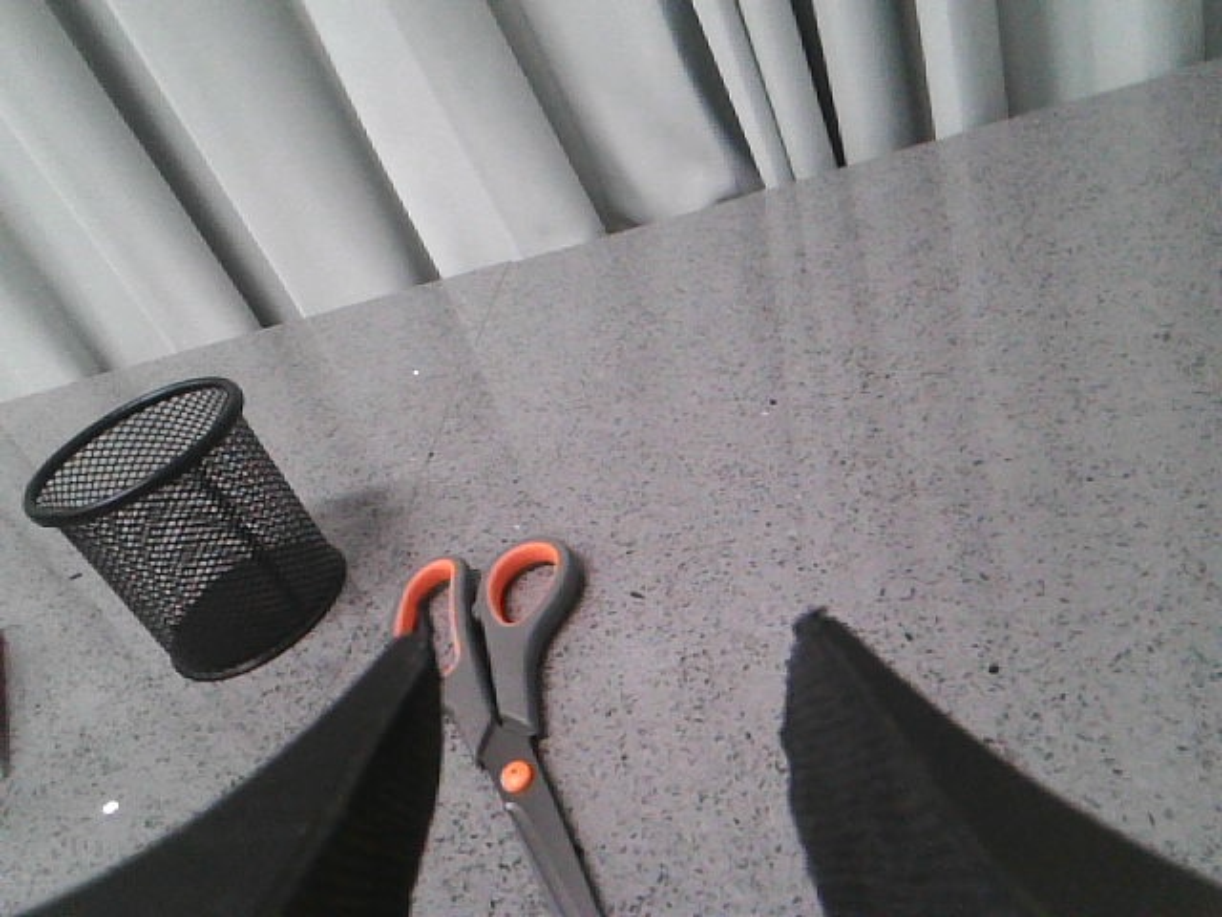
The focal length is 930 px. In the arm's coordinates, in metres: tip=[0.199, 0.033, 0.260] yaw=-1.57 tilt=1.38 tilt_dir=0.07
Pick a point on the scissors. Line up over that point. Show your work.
Scissors: pixel (501, 698)
Going straight down, the gripper lands: below the image
Error right in the image ≈ -0.091 m
Error up in the image ≈ 0.139 m
Image right, in the arm's axes = (cos(yaw), sin(yaw)) = (cos(-1.57), sin(-1.57)) = (0.001, -1.000)
Image up, in the arm's axes = (-sin(yaw), cos(yaw)) = (1.000, 0.001)
Move = error right * image right + error up * image up = -0.091 * (0.001, -1.000) + 0.139 * (1.000, 0.001) = (0.139, 0.091) m
Target = tip + move = (0.199, 0.033) + (0.139, 0.091) = (0.338, 0.124) m
Distance to move = sqrt(0.139^2 + 0.091^2) = 0.166 m
Lined up before the move (within 0.02 m)? 0.166 >= 0.02, so no
